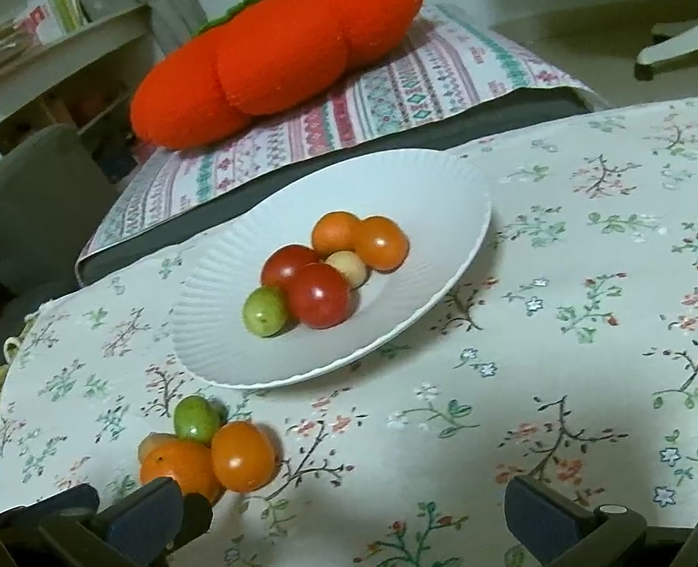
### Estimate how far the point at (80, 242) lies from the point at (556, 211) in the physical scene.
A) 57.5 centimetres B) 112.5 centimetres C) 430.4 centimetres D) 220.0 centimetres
A

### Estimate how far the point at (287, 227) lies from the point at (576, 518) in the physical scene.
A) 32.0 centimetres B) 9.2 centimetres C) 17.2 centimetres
A

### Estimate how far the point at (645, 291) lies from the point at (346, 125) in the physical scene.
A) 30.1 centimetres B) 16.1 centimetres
A

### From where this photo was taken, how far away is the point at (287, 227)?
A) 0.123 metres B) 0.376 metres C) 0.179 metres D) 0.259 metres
B

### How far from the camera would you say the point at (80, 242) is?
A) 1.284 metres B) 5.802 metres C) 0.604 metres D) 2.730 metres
C

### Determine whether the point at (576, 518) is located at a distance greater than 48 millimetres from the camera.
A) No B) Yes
B

